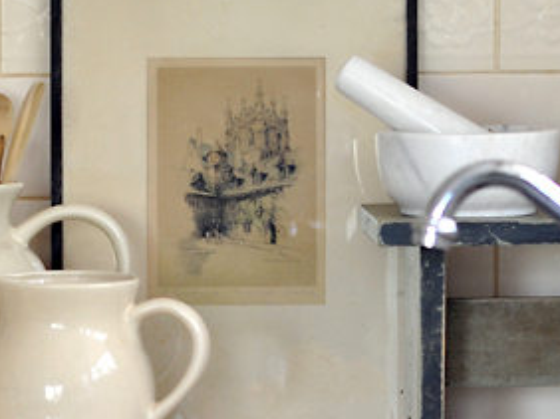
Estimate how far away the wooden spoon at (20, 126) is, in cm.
157.7
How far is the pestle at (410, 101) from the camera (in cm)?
146.7
